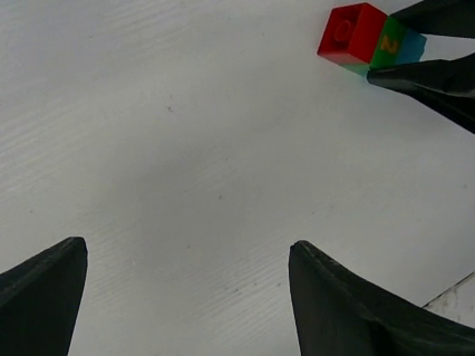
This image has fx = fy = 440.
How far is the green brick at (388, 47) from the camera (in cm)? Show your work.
Physical span ≈ 2.8 cm
Opposite edges: (382, 66), (397, 22)
Span in the image = √((397 - 382)² + (66 - 22)²) = 46 px
Distance from the camera = focal length × physical span / span in the image = 440 × 2.8 / 46 = 26.8 cm
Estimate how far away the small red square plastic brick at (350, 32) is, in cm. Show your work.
Physical span ≈ 3.4 cm
Opposite edges: (328, 24), (377, 42)
Span in the image = √((377 - 328)² + (42 - 24)²) = 52 px
Distance from the camera = focal length × physical span / span in the image = 440 × 3.4 / 52 = 28.8 cm
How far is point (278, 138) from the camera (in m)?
0.297
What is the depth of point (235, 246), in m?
0.306
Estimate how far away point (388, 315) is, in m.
0.083
